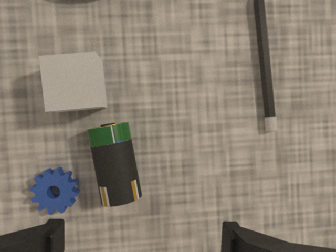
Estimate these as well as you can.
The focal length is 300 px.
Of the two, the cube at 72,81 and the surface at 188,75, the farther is the surface at 188,75.
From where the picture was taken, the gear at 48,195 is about 9.5 in away.
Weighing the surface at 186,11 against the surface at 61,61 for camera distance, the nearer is the surface at 61,61.
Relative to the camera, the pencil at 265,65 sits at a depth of 10.1 in.
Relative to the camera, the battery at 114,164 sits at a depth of 8.8 in.
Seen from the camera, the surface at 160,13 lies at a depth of 10.1 in.
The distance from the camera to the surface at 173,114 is 10.2 in.
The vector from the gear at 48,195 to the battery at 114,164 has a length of 2.6 in.
